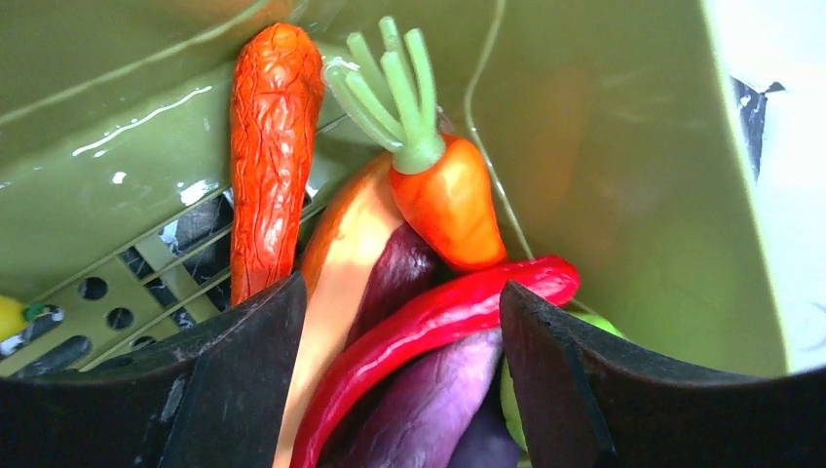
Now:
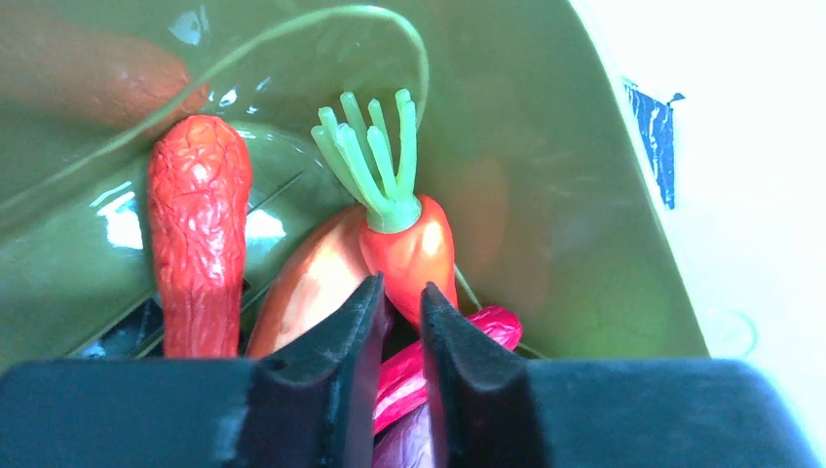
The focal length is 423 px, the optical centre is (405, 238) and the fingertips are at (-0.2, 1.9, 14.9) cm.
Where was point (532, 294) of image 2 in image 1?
[593, 247]
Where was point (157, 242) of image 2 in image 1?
[235, 138]
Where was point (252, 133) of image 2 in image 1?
[327, 54]
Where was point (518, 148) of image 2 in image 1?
[597, 66]
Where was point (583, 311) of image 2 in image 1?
[647, 271]
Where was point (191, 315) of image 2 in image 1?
[258, 207]
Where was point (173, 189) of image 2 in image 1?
[255, 87]
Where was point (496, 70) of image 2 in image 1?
out of view
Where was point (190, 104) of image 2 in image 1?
[276, 11]
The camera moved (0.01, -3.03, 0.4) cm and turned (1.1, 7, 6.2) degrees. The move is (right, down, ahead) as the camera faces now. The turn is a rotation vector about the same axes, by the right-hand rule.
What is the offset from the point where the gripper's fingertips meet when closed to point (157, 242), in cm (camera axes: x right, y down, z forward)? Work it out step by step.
Match in image 1: (235, 138)
Lens distortion: small
Without the rotation = (235, 138) rotated by (-1.1, -7, -6.2) degrees = (162, 164)
Parallax in y = 164 - 242 = -78 px
Pixels from centre = 164 - 238 = -74 px
Depth = (focal length × move down - pixels from centre × move ahead) / parallax = (423 × (-3.03) - (-74) × 0.4) / (-78) = (-1281.69 - (-29.6)) / (-78) = -1252.09 / (-78) = 16.1 cm
Right of the camera = (x - centre x) × depth / focal length = (157 - 405) × 16.1 / 423 = -9.4 cm
Down from the camera = (y - centre y) × depth / focal length = (242 - 238) × 16.1 / 423 = 0.2 cm
Offset = (right, down, depth) - fingertips = (-9.4, 0.2, 16.1) - (-0.2, 1.9, 14.9) = (-9.2, -1.7, 1.2) cm
Is that point where the fingertips would close? no
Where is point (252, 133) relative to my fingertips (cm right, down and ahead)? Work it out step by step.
Match in image 1: (327, 54)
Lens distortion: small
Without the rotation = (327, 54) rotated by (-1.1, -7, -6.2) degrees = (253, 70)
Parallax in y = 70 - 133 = -63 px
Pixels from centre = 70 - 238 = -168 px
Depth = (focal length × move down - pixels from centre × move ahead) / parallax = (423 × (-3.03) - (-168) × 0.4) / (-63) = (-1281.69 - (-67.2)) / (-63) = -1214.49 / (-63) = 19.3 cm
Right of the camera = (x - centre x) × depth / focal length = (252 - 405) × 19.3 / 423 = -7.0 cm
Down from the camera = (y - centre y) × depth / focal length = (133 - 238) × 19.3 / 423 = -4.8 cm
Offset = (right, down, depth) - fingertips = (-7.0, -4.8, 19.3) - (-0.2, 1.9, 14.9) = (-6.8, -6.7, 4.4) cm
Is that point where the fingertips would close? no
